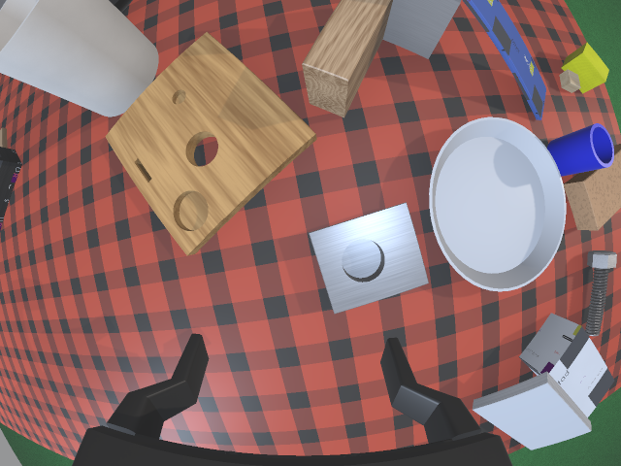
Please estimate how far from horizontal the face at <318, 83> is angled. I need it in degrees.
90

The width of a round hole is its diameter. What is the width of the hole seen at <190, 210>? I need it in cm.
3

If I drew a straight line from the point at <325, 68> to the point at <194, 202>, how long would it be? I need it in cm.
15

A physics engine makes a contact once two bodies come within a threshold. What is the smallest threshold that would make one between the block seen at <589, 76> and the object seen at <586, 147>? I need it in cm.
9

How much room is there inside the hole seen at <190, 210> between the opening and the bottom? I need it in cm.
1

